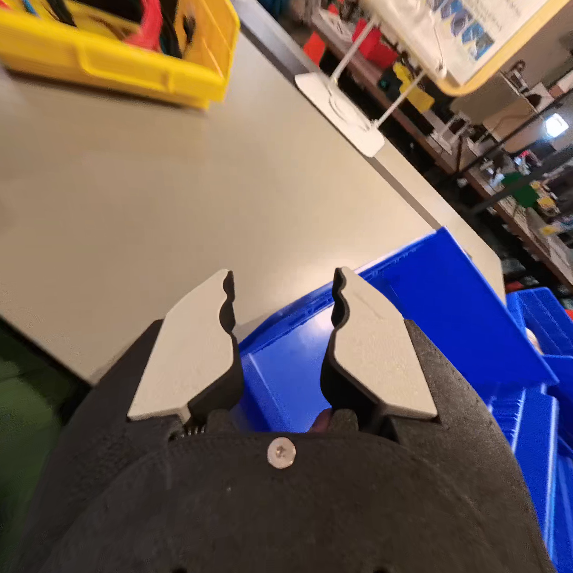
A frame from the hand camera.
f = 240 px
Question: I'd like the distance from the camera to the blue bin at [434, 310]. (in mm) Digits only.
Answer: 329

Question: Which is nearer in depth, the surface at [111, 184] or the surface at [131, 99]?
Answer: surface at [111, 184]

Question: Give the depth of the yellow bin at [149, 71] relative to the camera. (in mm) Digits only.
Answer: 243

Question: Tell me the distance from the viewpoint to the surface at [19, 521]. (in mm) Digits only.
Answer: 126

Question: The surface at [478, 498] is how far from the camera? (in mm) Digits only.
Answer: 47

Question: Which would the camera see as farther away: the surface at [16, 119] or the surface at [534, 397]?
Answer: surface at [534, 397]

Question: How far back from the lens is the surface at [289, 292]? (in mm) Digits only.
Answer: 268

